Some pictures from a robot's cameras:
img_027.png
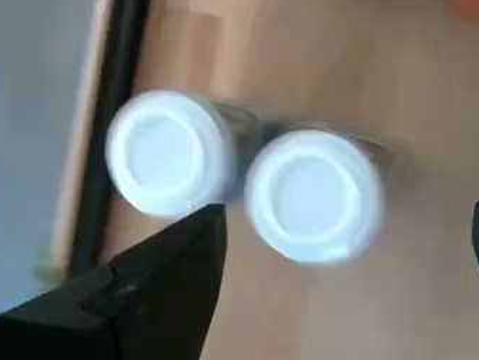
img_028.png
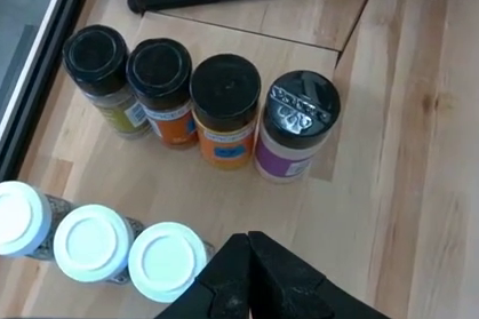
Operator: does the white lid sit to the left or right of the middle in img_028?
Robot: left
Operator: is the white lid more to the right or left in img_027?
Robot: right
